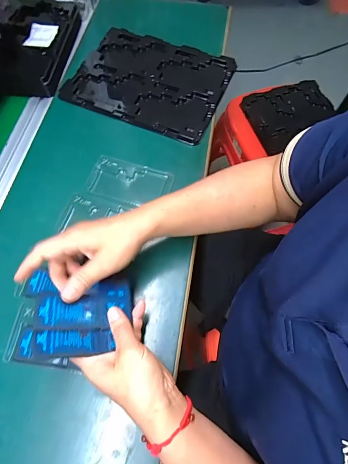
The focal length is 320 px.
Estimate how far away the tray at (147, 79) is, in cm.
60.1
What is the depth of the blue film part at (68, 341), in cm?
32.3
